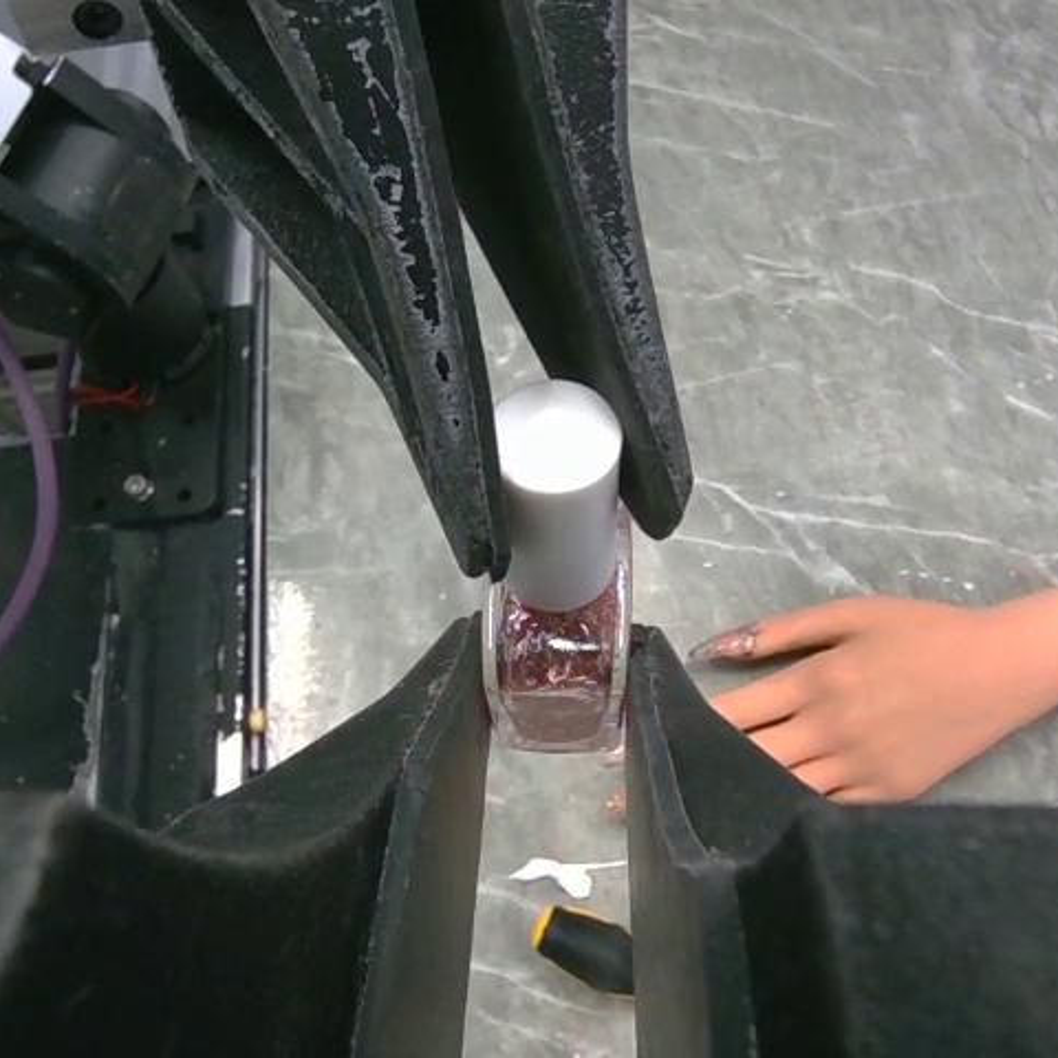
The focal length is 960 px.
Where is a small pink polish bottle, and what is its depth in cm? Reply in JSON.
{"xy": [556, 607], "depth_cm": 12.5}
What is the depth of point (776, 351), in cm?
48.3
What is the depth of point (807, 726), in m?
0.391
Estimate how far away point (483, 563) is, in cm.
11.3
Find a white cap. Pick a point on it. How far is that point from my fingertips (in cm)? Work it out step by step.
Where the fingertips would meet: at (560, 645), depth ≈ 14.9 cm
White cap: at (556, 424), depth ≈ 10.8 cm
Forward = object depth - fingertip depth = 10.8 - 14.9 = -4.1 cm
Right of the fingertips ≈ 0.1 cm
Down from the fingertips ≈ -3.0 cm
Straight-line distance = √(forward² + right² + down²) = √((-4.1)² + 0.1² + (-3.0)²) = 5.1 cm
